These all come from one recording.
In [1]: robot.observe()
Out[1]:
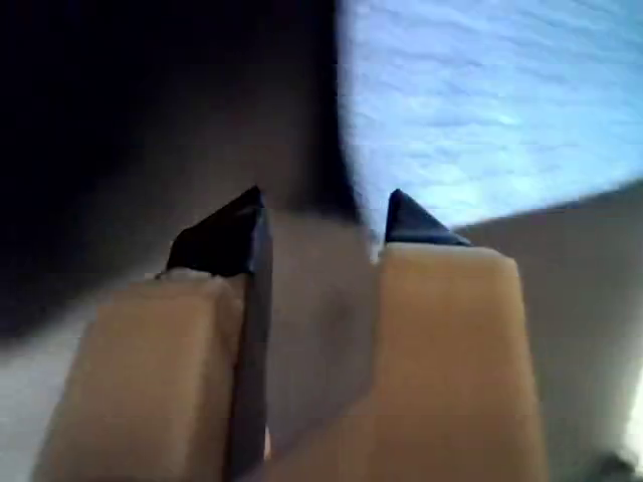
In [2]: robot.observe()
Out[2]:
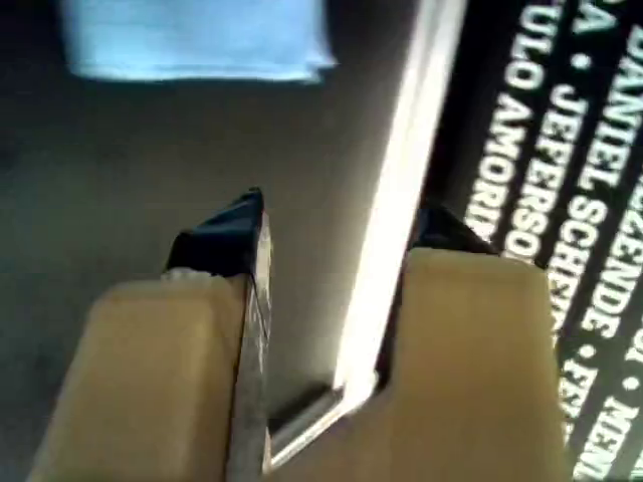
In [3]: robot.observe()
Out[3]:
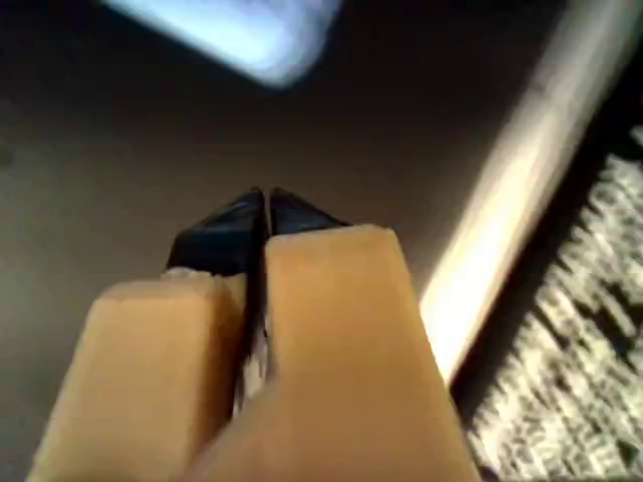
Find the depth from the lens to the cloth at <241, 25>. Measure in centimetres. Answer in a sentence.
The z-distance from the camera to the cloth at <241, 25> is 28.1 centimeters.
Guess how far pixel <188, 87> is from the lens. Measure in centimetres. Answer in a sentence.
In camera coordinates, pixel <188, 87> has a depth of 28.1 centimeters.
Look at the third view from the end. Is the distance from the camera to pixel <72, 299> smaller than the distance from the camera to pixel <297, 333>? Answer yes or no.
yes
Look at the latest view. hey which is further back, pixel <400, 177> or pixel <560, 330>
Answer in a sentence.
Of pixel <400, 177> and pixel <560, 330>, the more remote from the camera is pixel <560, 330>.
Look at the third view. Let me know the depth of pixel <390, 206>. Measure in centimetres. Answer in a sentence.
The image puts pixel <390, 206> at a depth of 37.5 centimeters.
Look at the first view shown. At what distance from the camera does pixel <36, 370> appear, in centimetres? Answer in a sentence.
From where the picture was taken, pixel <36, 370> is about 20.7 centimeters away.
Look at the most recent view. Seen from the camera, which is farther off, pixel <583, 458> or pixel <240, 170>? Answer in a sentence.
Comparing how far pixel <583, 458> and pixel <240, 170> are from the camera, the farther is pixel <583, 458>.
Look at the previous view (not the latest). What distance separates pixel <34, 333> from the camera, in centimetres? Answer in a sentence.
The z-distance from the camera to pixel <34, 333> is 31.3 centimeters.
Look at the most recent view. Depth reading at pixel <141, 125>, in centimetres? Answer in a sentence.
Pixel <141, 125> sits 27.6 centimeters from the camera.
